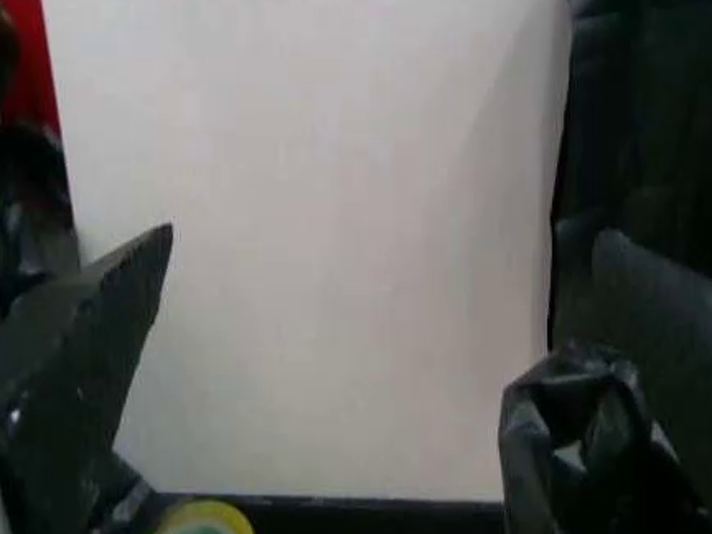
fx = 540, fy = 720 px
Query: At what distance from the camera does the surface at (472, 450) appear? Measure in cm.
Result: approximately 60 centimeters
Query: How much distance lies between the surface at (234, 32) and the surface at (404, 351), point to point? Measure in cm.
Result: approximately 29 centimeters
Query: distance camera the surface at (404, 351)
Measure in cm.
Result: approximately 57 centimeters
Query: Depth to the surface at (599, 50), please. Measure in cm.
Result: approximately 42 centimeters
